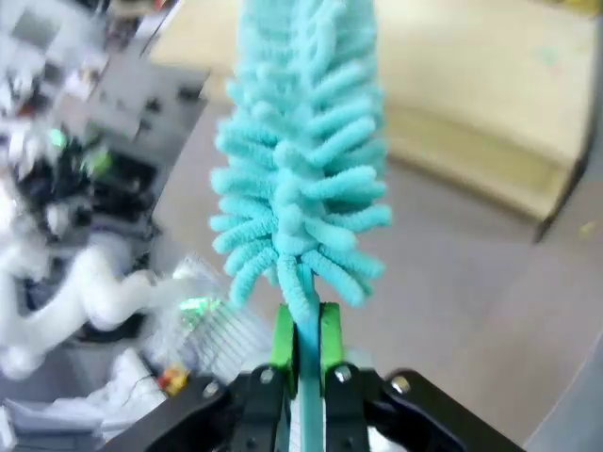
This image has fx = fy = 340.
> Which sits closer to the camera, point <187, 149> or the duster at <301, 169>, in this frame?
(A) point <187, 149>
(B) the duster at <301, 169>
(B)
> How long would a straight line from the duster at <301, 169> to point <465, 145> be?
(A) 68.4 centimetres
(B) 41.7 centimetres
(B)
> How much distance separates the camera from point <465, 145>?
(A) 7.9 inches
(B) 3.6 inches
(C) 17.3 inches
(C)
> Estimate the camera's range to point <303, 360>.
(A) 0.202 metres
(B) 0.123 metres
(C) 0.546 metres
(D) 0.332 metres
(B)
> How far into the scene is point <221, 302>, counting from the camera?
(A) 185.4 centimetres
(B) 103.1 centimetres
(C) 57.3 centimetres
(B)
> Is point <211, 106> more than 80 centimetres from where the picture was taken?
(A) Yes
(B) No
(A)
